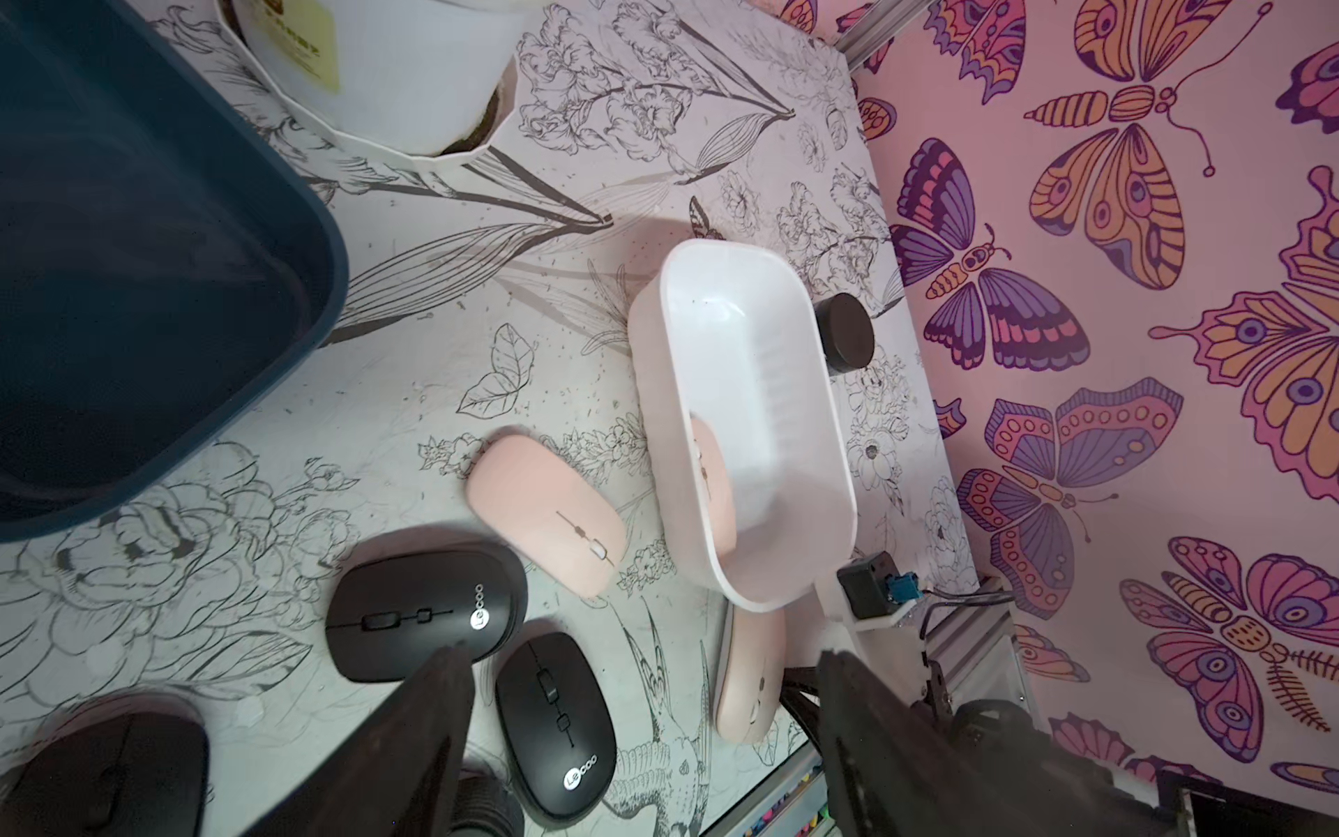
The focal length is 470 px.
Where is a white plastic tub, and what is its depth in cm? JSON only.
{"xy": [722, 333], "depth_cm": 42.4}
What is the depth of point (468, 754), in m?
0.258
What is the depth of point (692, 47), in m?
0.481
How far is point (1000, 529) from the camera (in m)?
0.622
